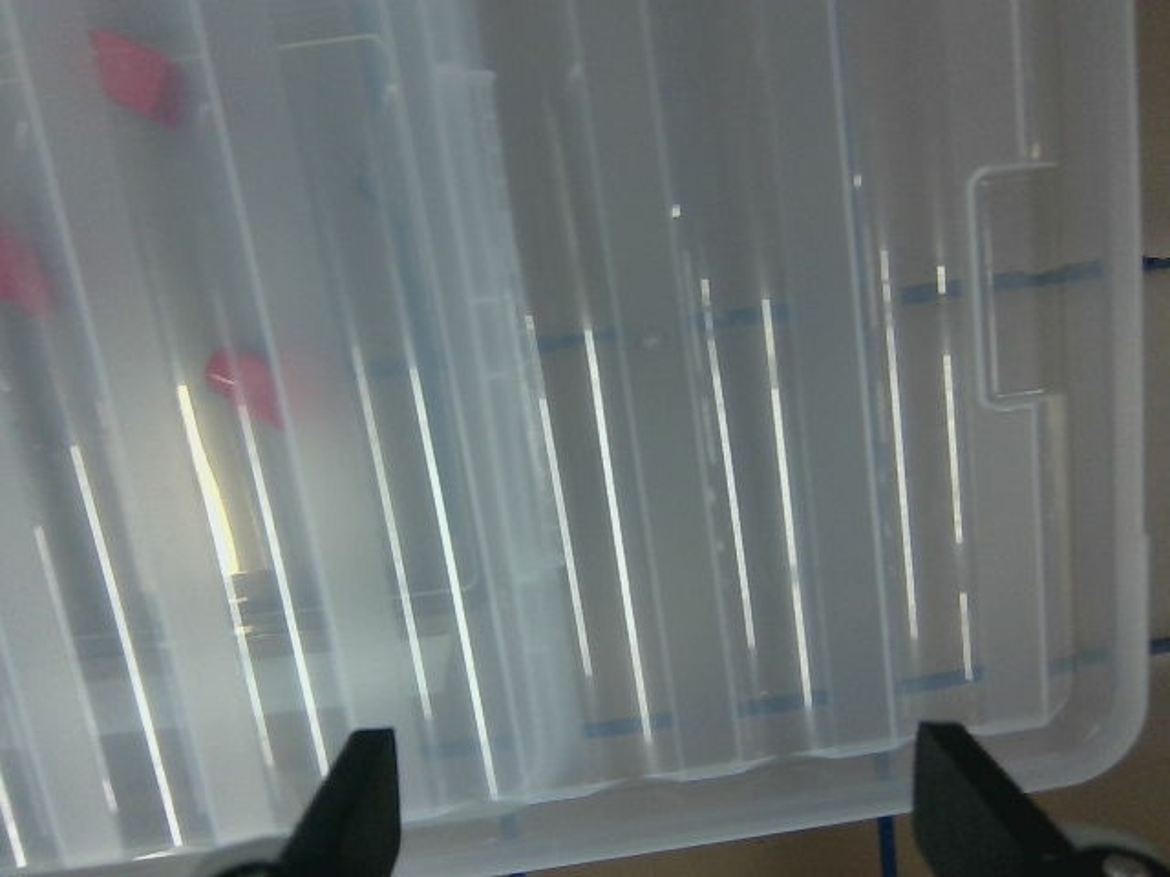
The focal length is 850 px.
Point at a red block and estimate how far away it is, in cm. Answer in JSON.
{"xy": [139, 77], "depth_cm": 28.5}
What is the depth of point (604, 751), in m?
0.336
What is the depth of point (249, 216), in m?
0.294
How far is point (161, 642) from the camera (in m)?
0.321
